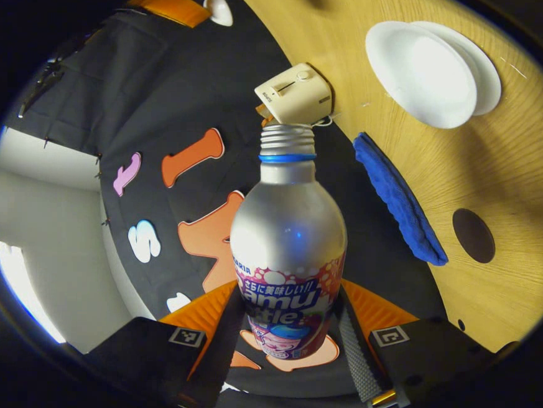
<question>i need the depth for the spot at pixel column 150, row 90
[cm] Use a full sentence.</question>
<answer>The camera sees the spot at pixel column 150, row 90 at a depth of 57.6 centimeters.</answer>
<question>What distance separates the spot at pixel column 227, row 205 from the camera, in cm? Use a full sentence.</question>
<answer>In camera coordinates, the spot at pixel column 227, row 205 has a depth of 59.3 centimeters.</answer>
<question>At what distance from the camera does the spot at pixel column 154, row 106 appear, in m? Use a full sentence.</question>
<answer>The spot at pixel column 154, row 106 is at a depth of 0.616 meters.</answer>
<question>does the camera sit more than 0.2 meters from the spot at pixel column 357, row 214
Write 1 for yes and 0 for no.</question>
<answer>1</answer>
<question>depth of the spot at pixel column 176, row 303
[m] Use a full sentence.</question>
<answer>The spot at pixel column 176, row 303 appears at a camera distance of 0.687 meters.</answer>
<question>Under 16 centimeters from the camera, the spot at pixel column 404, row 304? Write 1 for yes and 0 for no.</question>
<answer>0</answer>
